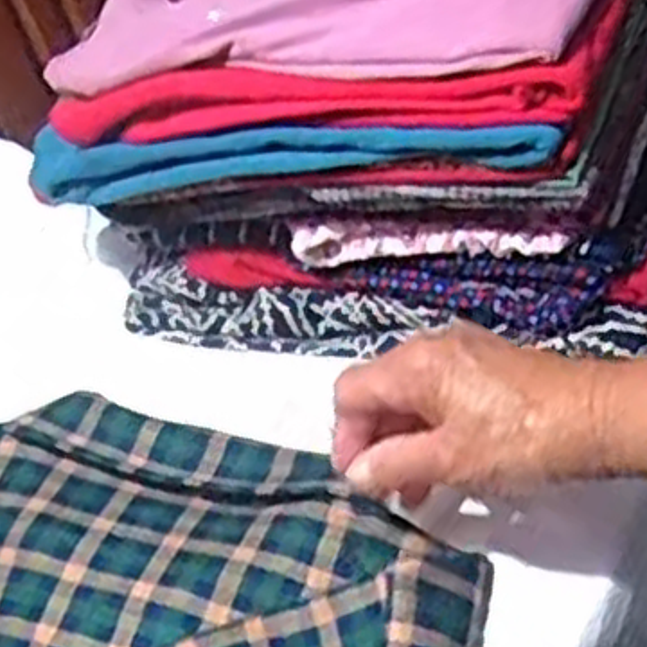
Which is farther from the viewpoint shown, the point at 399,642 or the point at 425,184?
the point at 425,184

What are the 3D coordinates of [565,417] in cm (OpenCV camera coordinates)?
(9.0, 3.5, 43.6)

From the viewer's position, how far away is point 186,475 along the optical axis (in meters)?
0.563

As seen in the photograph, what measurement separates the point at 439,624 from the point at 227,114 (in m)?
0.255

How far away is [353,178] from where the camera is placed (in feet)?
1.835

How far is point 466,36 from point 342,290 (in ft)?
0.569

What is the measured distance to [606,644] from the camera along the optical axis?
0.495m

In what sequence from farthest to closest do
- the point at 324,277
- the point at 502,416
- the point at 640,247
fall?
the point at 324,277 > the point at 640,247 > the point at 502,416

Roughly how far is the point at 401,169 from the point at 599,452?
0.174 metres

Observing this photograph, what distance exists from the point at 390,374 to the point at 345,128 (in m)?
0.129

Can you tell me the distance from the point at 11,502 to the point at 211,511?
97 mm

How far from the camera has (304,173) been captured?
566mm

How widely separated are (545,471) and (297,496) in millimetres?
146

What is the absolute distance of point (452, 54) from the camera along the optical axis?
1.653ft

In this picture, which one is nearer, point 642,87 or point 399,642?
point 399,642

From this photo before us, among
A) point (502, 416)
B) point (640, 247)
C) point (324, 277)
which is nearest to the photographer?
point (502, 416)

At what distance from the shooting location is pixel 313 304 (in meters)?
0.637

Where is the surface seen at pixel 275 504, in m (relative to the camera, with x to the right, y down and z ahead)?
(-0.022, 0.084, 0.550)

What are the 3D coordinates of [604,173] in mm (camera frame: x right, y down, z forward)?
(136, -72, 557)

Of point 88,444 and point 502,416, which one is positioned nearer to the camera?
point 502,416

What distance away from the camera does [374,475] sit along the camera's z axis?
491mm

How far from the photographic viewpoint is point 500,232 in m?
0.562

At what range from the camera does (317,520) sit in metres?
0.532
